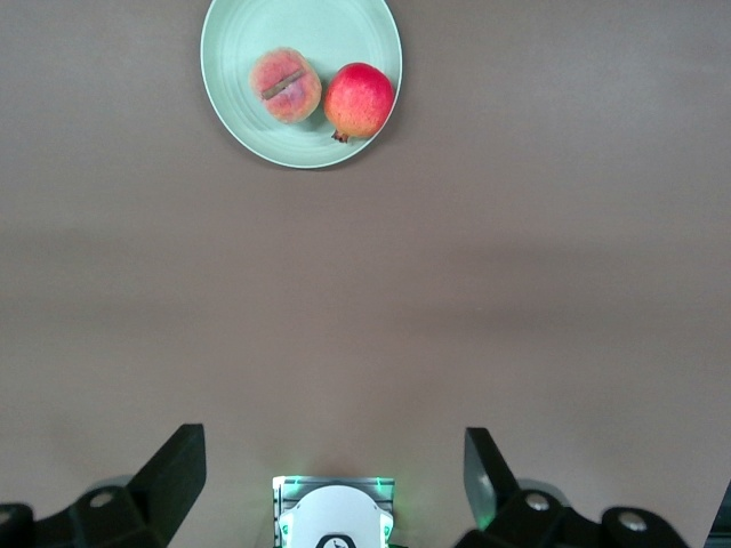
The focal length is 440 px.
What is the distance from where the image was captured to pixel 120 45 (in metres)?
0.51

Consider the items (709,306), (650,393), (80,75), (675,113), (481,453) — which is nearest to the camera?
(481,453)

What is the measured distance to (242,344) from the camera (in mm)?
630

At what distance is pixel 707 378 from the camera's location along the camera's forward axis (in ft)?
2.22

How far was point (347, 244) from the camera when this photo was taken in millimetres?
590

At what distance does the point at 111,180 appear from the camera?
21.81 inches

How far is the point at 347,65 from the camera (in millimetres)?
476

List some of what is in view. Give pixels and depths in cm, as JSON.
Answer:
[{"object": "green plate", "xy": [287, 27], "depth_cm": 50.6}]

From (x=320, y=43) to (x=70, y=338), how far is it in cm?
52.3

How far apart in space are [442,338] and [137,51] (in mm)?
531

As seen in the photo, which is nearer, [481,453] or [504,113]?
[481,453]

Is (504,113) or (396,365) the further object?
(396,365)

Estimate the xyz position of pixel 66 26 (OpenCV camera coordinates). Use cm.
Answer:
(-34.4, -28.4, 50.0)

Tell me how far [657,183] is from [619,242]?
0.09 m

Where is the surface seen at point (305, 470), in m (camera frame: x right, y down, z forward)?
(-0.100, 0.312, 0.702)

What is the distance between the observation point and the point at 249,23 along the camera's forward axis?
1.643 ft

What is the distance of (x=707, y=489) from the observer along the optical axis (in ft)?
2.44

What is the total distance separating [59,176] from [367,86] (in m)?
0.40
